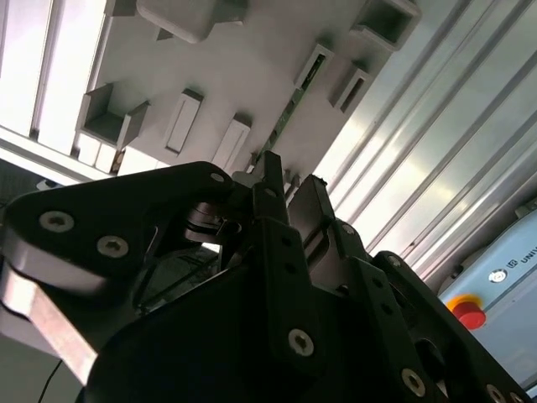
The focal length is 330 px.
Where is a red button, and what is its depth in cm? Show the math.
Location: (468, 312)
Edges: (460, 304), (481, 325)
Span in pixels = √((481 − 460)² + (325 − 304)²) = 30 px
Physical span ≈ 2.9 cm
Depth = focal length × physical span ÷ span in pixels = 330 × 2.9 ÷ 30 = 31.9 cm
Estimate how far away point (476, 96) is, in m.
0.28
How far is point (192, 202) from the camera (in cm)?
9.9
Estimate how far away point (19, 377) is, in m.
1.33
